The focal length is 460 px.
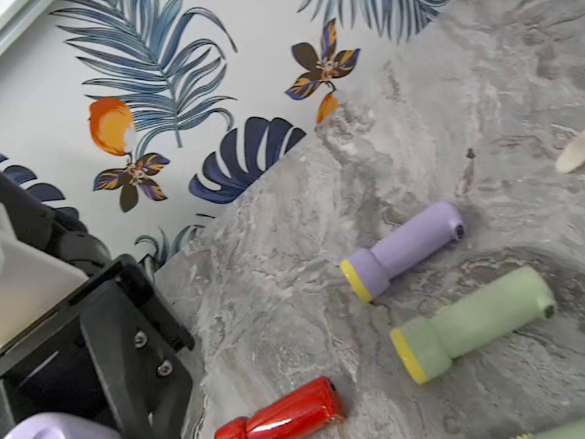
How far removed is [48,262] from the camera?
7.68 inches

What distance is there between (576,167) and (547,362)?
0.575 ft

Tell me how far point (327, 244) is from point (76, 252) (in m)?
0.34

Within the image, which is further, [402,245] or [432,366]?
[402,245]

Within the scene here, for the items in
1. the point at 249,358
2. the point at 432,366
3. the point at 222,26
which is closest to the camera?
the point at 432,366

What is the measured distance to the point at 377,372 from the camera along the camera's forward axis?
430 millimetres

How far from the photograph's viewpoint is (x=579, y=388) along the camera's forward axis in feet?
1.12

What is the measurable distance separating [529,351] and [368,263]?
0.489ft

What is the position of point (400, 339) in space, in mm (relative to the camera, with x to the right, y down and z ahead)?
(85, 91, 386)

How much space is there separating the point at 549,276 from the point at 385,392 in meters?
0.16

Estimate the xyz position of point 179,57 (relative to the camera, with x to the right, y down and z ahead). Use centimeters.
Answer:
(-17.5, -23.0, 68.2)

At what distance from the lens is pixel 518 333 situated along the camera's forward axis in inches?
15.23

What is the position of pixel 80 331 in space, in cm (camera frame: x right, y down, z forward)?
(-9.7, 4.7, 19.8)

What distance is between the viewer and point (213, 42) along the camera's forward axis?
69.3 cm

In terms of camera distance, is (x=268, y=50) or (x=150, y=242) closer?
(x=268, y=50)

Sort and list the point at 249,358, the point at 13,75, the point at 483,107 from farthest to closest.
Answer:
the point at 13,75 → the point at 483,107 → the point at 249,358

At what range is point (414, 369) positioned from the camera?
1.237ft

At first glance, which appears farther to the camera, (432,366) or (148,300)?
(432,366)

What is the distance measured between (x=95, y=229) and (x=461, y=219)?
1.879ft

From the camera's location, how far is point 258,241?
0.66 m

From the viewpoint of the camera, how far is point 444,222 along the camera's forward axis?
455mm

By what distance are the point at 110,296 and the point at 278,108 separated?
0.62 m

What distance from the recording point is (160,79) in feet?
2.25
